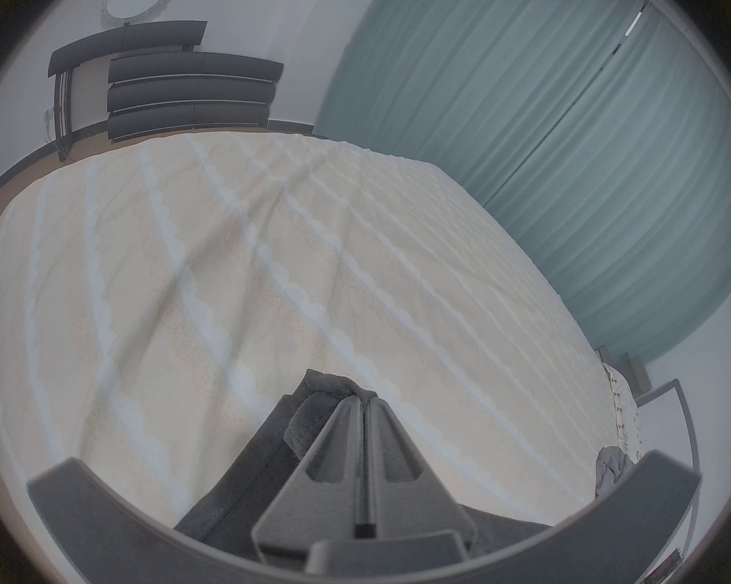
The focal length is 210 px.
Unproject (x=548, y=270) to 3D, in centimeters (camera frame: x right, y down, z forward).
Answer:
(109.0, -13.0, 100.4)

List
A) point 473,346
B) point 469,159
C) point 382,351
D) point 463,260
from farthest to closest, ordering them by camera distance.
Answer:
point 469,159, point 463,260, point 473,346, point 382,351

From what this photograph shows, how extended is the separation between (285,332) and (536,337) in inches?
19.23

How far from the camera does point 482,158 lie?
1.02 meters

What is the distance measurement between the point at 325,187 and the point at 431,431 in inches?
13.42

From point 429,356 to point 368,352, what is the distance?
7.1 cm

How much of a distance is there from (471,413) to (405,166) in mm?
725

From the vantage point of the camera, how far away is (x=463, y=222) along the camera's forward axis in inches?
21.51

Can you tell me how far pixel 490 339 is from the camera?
277mm

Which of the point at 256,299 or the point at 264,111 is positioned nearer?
the point at 256,299

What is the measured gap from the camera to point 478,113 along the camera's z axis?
2.965 ft

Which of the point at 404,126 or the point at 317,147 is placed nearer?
the point at 317,147

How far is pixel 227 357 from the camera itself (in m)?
0.12

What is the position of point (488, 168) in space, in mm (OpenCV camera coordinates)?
(724, -732, 1029)

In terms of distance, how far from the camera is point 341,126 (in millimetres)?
1549

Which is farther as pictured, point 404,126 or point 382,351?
point 404,126

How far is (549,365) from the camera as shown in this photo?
0.34 metres

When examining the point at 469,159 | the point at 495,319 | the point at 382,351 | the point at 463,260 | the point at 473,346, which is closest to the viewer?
the point at 382,351

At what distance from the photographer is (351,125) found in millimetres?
1488

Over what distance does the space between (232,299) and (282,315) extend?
4.1 centimetres

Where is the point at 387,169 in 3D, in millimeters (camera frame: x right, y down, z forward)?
(59, -335, 524)

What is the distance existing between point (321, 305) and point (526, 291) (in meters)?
0.59

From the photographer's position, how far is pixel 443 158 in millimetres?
1176
